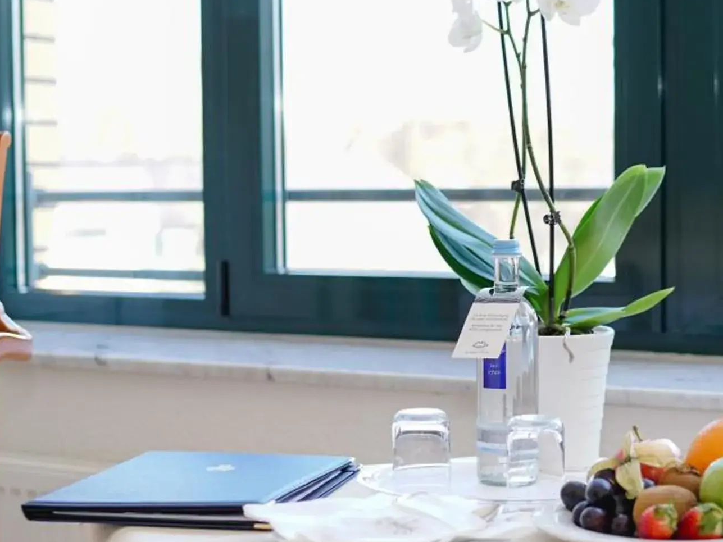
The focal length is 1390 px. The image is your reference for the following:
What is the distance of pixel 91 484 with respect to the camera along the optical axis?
145 cm

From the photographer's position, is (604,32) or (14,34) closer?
(604,32)

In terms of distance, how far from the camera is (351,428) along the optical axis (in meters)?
2.20

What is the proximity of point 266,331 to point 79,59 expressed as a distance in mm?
741

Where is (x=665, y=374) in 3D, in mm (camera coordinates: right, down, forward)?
(450, 154, 2027)

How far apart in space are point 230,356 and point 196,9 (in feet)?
2.41

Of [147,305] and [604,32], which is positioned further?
[147,305]

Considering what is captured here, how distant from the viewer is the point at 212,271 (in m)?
2.65

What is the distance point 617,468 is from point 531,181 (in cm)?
115

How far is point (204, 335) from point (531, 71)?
0.82 m

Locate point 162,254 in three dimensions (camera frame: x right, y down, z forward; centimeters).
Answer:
(-39, -3, 279)

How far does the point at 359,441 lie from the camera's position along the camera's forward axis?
220 cm

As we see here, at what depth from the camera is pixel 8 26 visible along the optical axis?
2.96m

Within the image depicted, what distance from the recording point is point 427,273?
246 centimetres

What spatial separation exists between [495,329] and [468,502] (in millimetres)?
195

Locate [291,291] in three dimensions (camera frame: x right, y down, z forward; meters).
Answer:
(-0.13, 0.04, 2.56)

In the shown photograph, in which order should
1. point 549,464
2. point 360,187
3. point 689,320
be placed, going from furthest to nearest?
point 360,187 > point 689,320 > point 549,464

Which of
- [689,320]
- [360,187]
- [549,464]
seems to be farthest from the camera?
[360,187]

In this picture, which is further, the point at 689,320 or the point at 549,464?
the point at 689,320

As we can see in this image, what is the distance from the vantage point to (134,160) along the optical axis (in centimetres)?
283

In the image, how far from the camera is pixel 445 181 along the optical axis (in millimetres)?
2439

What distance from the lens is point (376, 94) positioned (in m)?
2.52

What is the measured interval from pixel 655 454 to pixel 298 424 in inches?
41.3
